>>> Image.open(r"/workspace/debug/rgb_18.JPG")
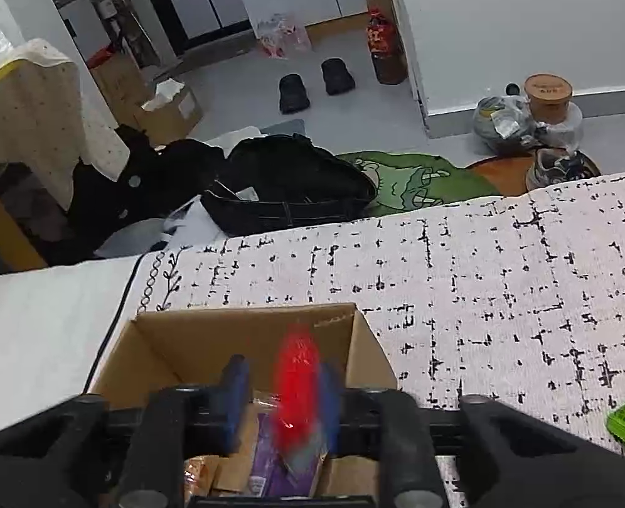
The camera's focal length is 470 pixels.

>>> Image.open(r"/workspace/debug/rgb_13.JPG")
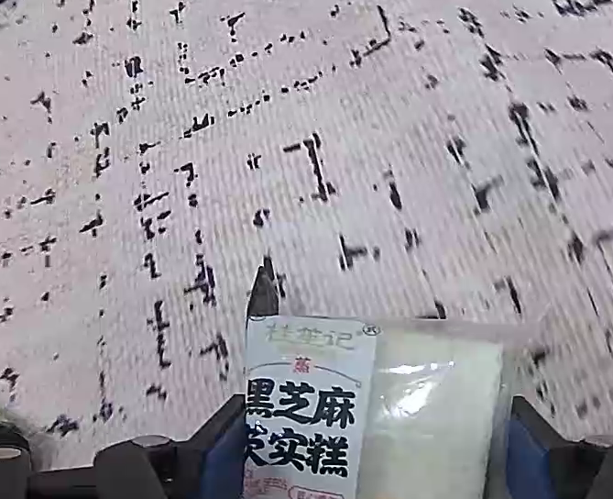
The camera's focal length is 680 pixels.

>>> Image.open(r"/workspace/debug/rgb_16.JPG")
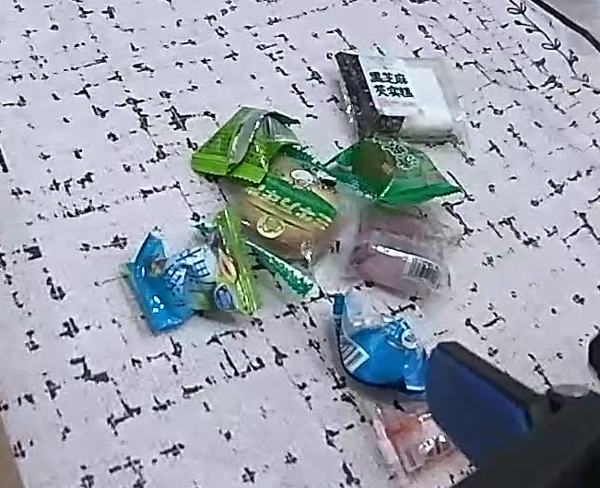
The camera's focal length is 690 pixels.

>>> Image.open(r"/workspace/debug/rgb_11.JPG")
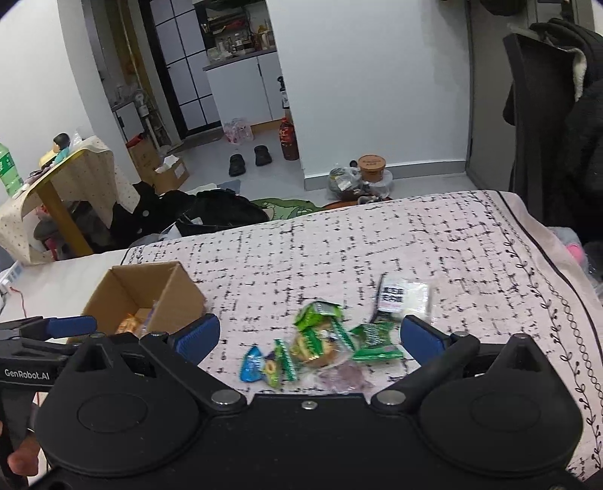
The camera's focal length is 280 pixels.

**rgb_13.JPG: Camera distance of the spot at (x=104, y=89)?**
25.2 cm

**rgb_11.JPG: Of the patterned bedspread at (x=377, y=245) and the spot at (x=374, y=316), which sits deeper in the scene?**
the patterned bedspread at (x=377, y=245)

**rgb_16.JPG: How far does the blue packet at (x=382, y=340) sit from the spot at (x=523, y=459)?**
21.6 cm

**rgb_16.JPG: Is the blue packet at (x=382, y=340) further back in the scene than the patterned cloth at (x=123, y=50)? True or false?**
false

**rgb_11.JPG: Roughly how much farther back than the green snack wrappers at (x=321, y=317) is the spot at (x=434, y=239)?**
6.0 cm

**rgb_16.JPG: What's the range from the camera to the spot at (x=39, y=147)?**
34.6 cm

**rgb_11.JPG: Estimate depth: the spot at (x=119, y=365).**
6.0 cm

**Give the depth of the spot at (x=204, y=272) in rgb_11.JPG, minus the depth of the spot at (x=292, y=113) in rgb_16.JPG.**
6.9 cm

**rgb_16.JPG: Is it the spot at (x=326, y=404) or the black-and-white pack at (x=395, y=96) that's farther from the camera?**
the black-and-white pack at (x=395, y=96)

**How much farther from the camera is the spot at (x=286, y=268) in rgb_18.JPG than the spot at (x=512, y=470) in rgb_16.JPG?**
34.4 cm

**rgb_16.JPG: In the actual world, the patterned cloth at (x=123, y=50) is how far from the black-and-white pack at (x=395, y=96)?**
16.9 cm

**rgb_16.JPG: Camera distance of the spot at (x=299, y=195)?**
34.4 cm

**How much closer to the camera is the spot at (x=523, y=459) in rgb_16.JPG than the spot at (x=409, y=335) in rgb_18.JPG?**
25.7 cm

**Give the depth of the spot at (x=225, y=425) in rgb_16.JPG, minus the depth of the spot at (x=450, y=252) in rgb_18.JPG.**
-9.8 cm

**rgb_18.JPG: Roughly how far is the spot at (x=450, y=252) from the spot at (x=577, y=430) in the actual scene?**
18.2 cm

